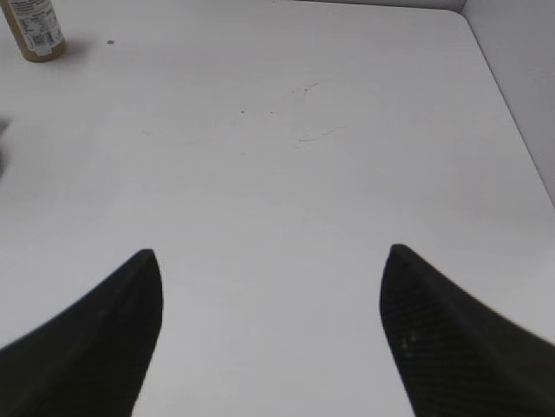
Which would the camera see as farther away: the spot at pixel (245, 327) or the spot at pixel (317, 35)? the spot at pixel (317, 35)
Has the spot at pixel (140, 336) got more than 4cm of space between it and the camera? Write 1 for yes and 0 for no. 1
Which sits in front relative to the camera, the spot at pixel (131, 143) or the spot at pixel (495, 367)? the spot at pixel (495, 367)
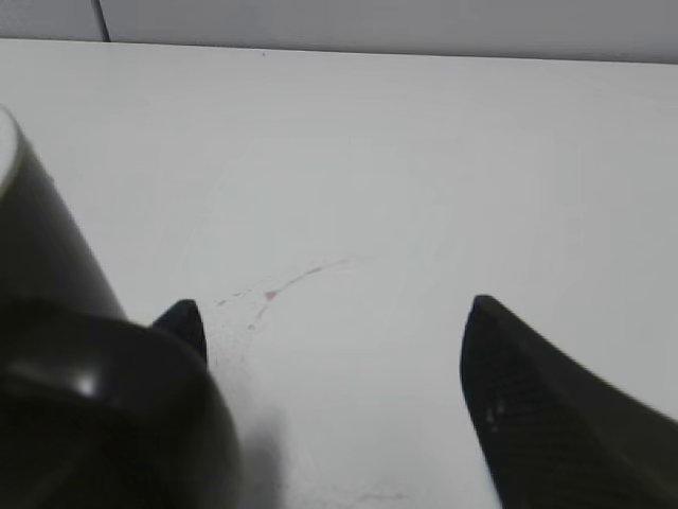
Which would the camera see as farther away: the spot at pixel (238, 208) or the spot at pixel (22, 80)? the spot at pixel (22, 80)
Has the spot at pixel (386, 109) got more than 20cm of space between it and the camera? Write 1 for yes and 0 for no. 1
Which sits in front relative to the camera, the spot at pixel (637, 242) or the spot at pixel (315, 36)? the spot at pixel (637, 242)
